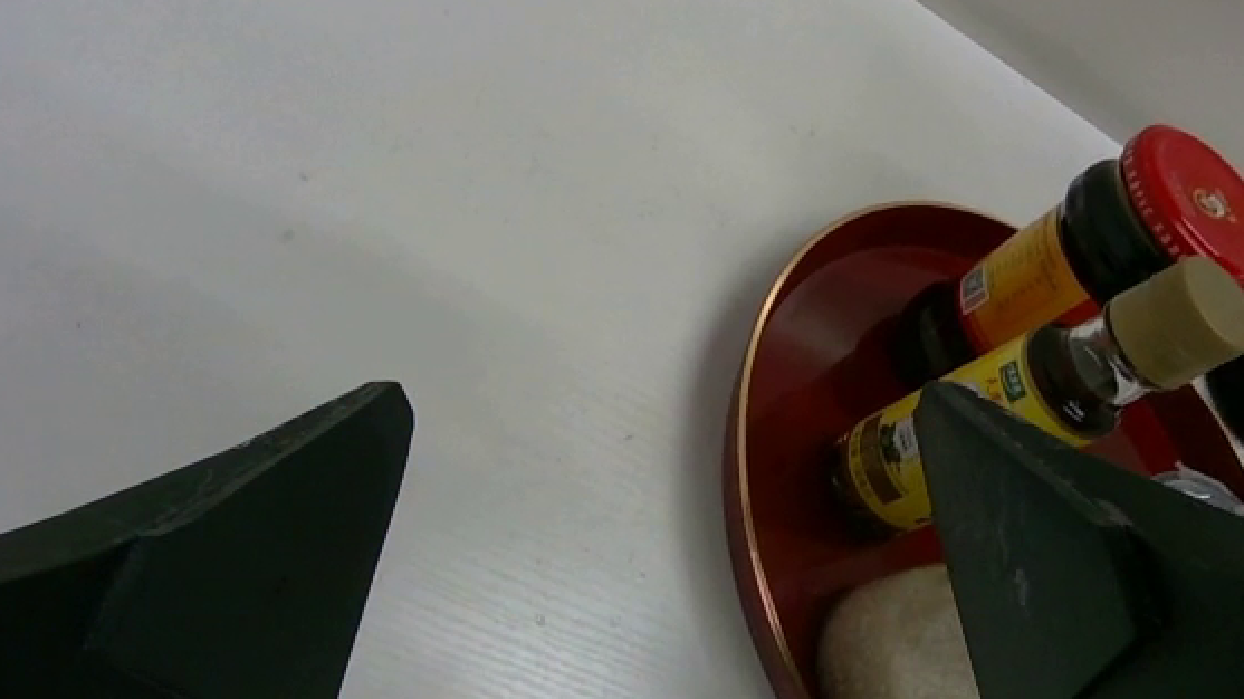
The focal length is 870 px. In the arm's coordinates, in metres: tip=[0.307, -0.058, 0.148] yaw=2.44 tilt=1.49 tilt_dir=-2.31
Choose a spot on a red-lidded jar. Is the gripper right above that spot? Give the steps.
Red-lidded jar: at (1158, 204)
Spot straight below the gripper: (436, 599)
Error right in the picture ≈ 0.170 m
Error up in the picture ≈ 0.111 m
Picture right, in the arm's axes = (cos(yaw), sin(yaw)) = (cos(2.44), sin(2.44)) = (-0.764, 0.645)
Picture up, in the arm's axes = (-sin(yaw), cos(yaw)) = (-0.645, -0.764)
Move = error right · picture right + error up · picture up = 0.170 · (-0.764, 0.645) + 0.111 · (-0.645, -0.764) = (-0.201, 0.025) m
Goal = tip + move = (0.307, -0.058) + (-0.201, 0.025) = (0.106, -0.033) m
Length of the move = √((-0.201)² + 0.025²) = 0.203 m
Lined up (within 0.02 m)? 0.203 ≥ 0.02, so no
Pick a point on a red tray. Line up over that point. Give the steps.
Red tray: at (816, 376)
Spot straight below the gripper: (436, 599)
Error right in the picture ≈ 0.134 m
Error up in the picture ≈ 0.105 m
Picture right, in the arm's axes = (cos(yaw), sin(yaw)) = (cos(2.44), sin(2.44)) = (-0.764, 0.645)
Picture up, in the arm's axes = (-sin(yaw), cos(yaw)) = (-0.645, -0.764)
Move = error right · picture right + error up · picture up = 0.134 · (-0.764, 0.645) + 0.105 · (-0.645, -0.764) = (-0.170, 0.006) m
Goal = tip + move = (0.307, -0.058) + (-0.170, 0.006) = (0.137, -0.052) m
Length of the move = √((-0.170)² + 0.006²) = 0.170 m
Lined up before moving (within 0.02 m)? 0.170 ≥ 0.02, so no
